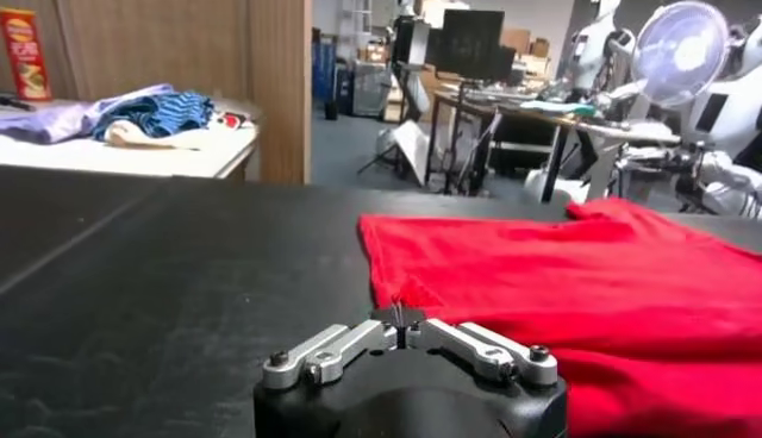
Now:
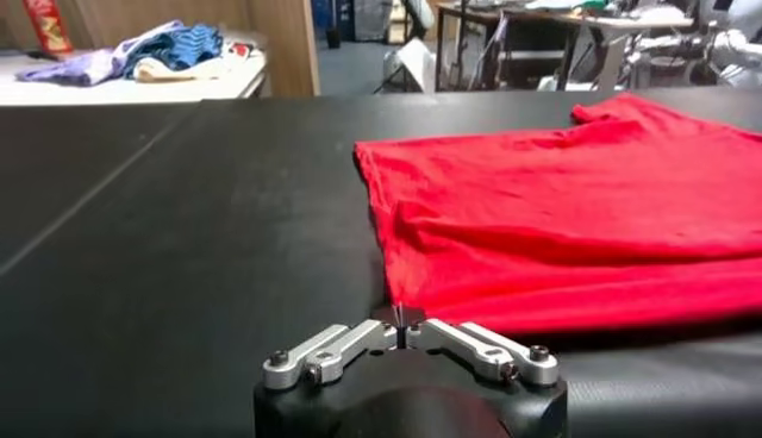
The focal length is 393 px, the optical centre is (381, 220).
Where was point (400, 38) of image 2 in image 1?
[395, 117]
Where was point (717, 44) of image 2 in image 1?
[704, 163]
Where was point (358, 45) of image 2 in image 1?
[355, 120]
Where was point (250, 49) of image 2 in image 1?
[241, 120]
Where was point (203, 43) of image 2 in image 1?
[189, 110]
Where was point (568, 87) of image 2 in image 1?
[557, 183]
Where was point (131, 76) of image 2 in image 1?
[101, 138]
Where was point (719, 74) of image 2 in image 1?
[706, 190]
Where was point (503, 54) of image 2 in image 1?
[493, 143]
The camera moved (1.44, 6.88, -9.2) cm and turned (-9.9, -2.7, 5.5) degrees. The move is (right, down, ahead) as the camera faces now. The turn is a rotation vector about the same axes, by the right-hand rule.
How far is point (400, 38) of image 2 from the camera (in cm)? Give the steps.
Match in image 1: (395, 117)
Lens distortion: small
With the camera's turn undone = (395, 117) rotated by (9.9, 2.7, -5.5) degrees = (401, 38)
Shift in x = 401 - 400 = 1 px, too small to triangulate
Depth by eye ≈ 589.4 cm
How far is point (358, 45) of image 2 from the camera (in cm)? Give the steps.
Match in image 1: (355, 120)
Lens distortion: small
With the camera's turn undone = (355, 120) rotated by (9.9, 2.7, -5.5) degrees = (359, 46)
Shift in x = 359 - 358 = 1 px, too small to triangulate
Depth by eye ≈ 575.3 cm
